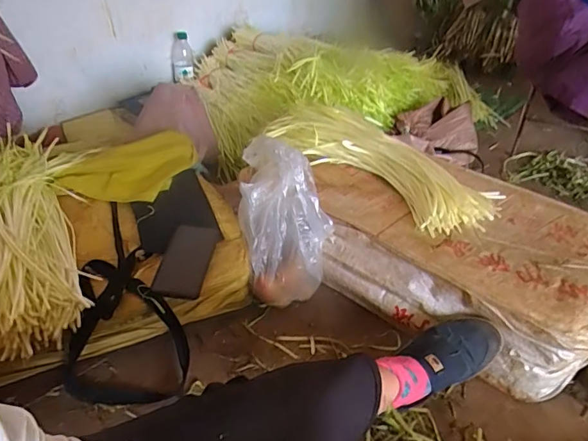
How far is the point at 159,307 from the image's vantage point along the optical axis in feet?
2.35

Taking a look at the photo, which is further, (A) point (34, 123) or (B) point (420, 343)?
(A) point (34, 123)

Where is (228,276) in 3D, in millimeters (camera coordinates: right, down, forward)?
(-109, 93, 766)

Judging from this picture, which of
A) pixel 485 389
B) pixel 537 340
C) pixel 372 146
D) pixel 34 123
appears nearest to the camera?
pixel 537 340

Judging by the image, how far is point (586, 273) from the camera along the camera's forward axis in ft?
2.35

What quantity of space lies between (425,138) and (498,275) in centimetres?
60.2

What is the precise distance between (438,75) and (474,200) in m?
0.79

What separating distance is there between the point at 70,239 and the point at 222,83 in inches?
27.52

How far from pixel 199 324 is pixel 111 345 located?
15.0 cm

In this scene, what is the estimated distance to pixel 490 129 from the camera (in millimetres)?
1402

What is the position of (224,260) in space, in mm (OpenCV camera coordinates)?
(-115, 66, 766)

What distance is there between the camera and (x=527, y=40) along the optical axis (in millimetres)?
1125

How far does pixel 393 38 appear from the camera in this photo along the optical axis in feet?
5.81

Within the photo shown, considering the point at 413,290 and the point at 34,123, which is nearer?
the point at 413,290

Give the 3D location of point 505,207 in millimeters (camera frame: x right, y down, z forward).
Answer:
(387, -24, 861)

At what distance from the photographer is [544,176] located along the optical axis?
1213 mm

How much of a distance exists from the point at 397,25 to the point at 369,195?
1.15 m

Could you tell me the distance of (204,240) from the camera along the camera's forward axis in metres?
0.82

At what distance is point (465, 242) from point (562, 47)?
559 mm

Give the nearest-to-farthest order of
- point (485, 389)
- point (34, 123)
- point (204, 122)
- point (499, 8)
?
point (485, 389)
point (204, 122)
point (34, 123)
point (499, 8)

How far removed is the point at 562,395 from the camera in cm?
73.1

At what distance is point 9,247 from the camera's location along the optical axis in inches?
26.94
